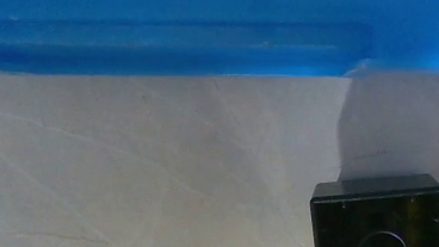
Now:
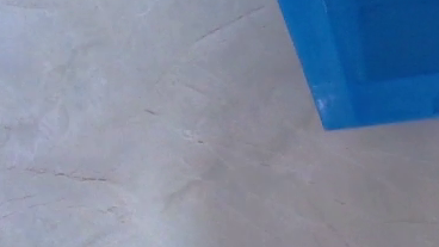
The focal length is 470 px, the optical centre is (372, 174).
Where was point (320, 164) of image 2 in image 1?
out of view
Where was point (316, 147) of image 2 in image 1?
out of view
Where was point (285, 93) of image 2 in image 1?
out of view
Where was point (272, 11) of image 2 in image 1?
out of view
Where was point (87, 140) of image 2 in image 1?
out of view
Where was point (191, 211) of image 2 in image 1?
out of view
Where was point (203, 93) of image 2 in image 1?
out of view
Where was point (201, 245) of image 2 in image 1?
out of view
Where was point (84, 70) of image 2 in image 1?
out of view
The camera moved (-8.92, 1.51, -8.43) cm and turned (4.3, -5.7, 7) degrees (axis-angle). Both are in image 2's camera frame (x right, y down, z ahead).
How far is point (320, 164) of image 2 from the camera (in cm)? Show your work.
Same point in image 1: out of view, so can't triangulate
Depth by eye ≈ 22.0 cm
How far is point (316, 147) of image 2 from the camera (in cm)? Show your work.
Same point in image 1: out of view, so can't triangulate
Depth by eye ≈ 21.9 cm
